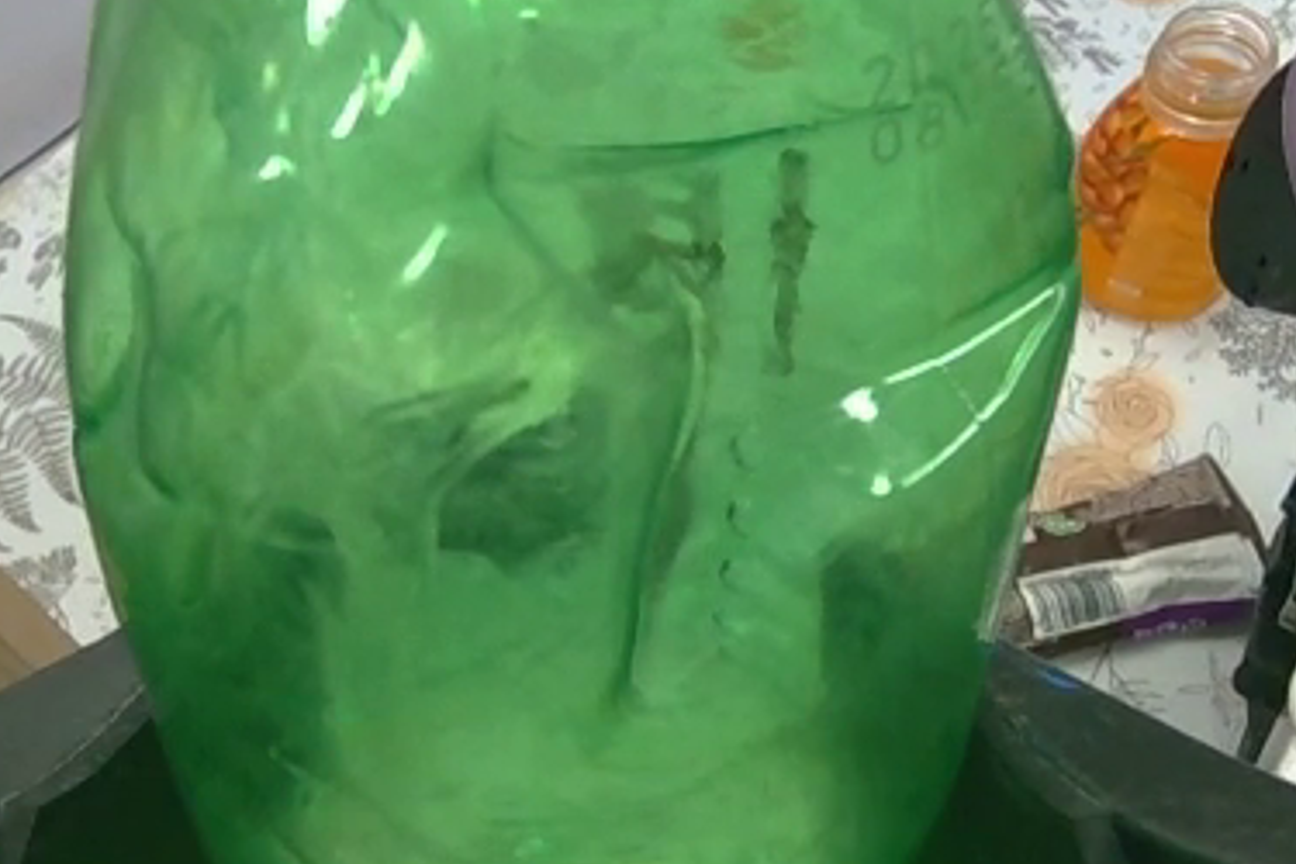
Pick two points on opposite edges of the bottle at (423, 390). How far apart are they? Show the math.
Actual size ≈ 5.6 cm
Edges: (74, 390), (1052, 390)
Size in the image = 1052 - 74 = 978 px
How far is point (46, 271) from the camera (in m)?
0.59
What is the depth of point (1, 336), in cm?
56.9
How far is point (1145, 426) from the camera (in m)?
0.49
